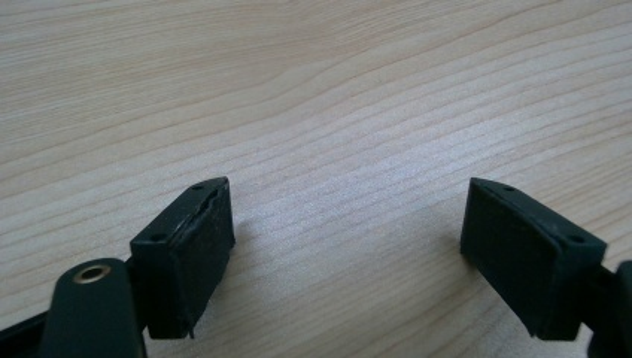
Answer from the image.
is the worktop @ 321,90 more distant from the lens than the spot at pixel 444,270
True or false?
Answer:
true
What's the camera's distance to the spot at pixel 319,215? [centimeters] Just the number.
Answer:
10.9
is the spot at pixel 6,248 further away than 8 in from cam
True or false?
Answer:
false
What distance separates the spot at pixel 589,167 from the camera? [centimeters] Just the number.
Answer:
11.8
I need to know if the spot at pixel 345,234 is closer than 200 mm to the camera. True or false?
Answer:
true
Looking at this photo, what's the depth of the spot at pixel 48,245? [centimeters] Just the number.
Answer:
10.4
